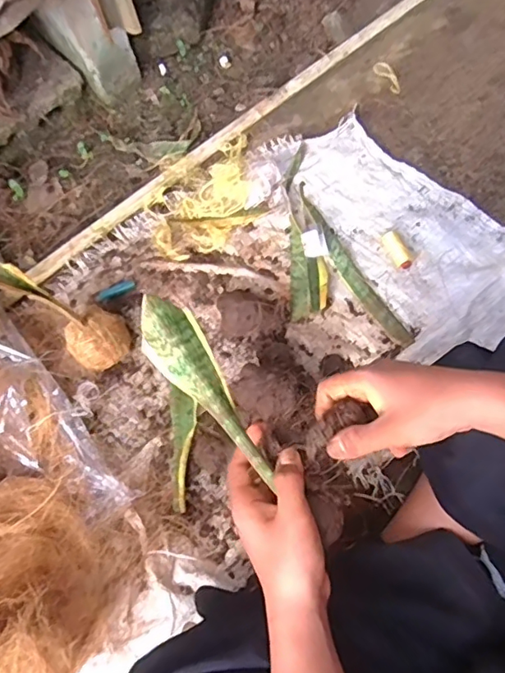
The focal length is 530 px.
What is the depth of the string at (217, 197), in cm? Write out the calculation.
Endpoints: (154, 247), (247, 166)
Physical span: about 17.9 cm
Span in pixels = sqrt((247 - 154)^2 + (247 - 166)^2) = 123 px
Depth = focal length * physical span / span in pixels = 530 * 17.9 / 123 = 77.1 cm
